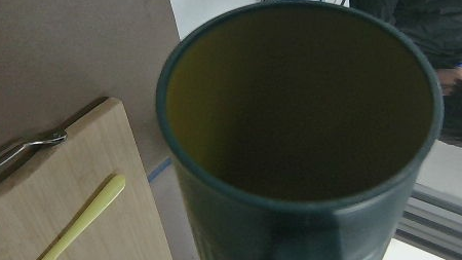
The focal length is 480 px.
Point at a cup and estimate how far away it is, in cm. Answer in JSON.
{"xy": [298, 191], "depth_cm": 20.2}
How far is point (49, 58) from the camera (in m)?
0.414
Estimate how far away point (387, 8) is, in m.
1.462
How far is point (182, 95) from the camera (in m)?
0.154
